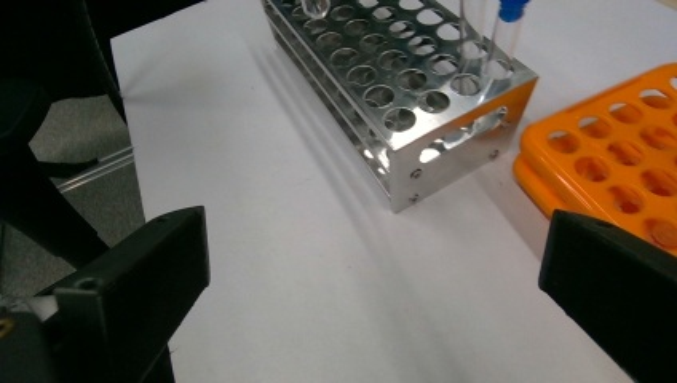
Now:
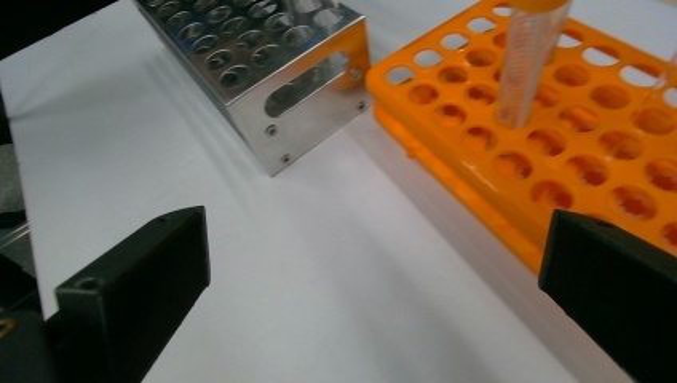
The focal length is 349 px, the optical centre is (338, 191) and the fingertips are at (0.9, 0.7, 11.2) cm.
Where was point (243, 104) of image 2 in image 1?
[406, 151]
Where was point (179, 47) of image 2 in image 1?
[332, 73]
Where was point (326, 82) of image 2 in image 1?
[478, 132]
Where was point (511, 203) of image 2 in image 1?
out of view
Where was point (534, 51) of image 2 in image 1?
out of view
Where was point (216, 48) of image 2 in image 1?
[374, 82]
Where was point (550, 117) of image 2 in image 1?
out of view
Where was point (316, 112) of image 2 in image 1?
[456, 158]
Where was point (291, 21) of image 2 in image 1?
[455, 66]
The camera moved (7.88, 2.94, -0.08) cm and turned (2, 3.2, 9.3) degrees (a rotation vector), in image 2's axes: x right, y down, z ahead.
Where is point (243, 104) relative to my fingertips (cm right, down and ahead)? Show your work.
In image 1: (406, 151)
Lens distortion: small
With the camera's turn undone = (406, 151) rotated by (-2, -3.2, -9.3) degrees = (380, 155)
Shift in x = 380 - 243 = 137 px
Pixels from centre = 380 - 338 = 42 px
Depth = (focal length * move right - pixels from centre * move ahead) / shift = (349 * 7.88 - 42 * (-0.08)) / 137 = (2750.12 - (-3.36)) / 137 = 2753.48 / 137 = 20.1 cm
Right of the camera = (x - centre x) * depth / focal length = (243 - 338) * 20.1 / 349 = -5.5 cm
Down from the camera = (y - centre y) * depth / focal length = (104 - 191) * 20.1 / 349 = -5.0 cm
Offset = (right, down, depth) - fingertips = (-5.5, -5.0, 20.1) - (0.9, 0.7, 11.2) = (-6.4, -5.7, 8.9) cm
Between the fingers? no
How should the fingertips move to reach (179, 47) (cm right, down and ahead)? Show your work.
In image 1: (332, 73)
Lens distortion: small
With the camera's turn undone = (332, 73) rotated by (-2, -3.2, -9.3) degrees = (295, 90)
Shift in x = 295 - 179 = 116 px
Pixels from centre = 295 - 338 = -43 px
Depth = (focal length * move right - pixels from centre * move ahead) / shift = (349 * 7.88 - (-43) * (-0.08)) / 116 = (2750.12 - 3.44) / 116 = 2746.68 / 116 = 23.7 cm
Right of the camera ≈ -10.9 cm
Down from the camera ≈ -9.9 cm
Offset = (right, down, depth) - fingertips = (-10.9, -9.9, 23.7) - (0.9, 0.7, 11.2) = (-11.8, -10.6, 12.5) cm
Between the fingers? no
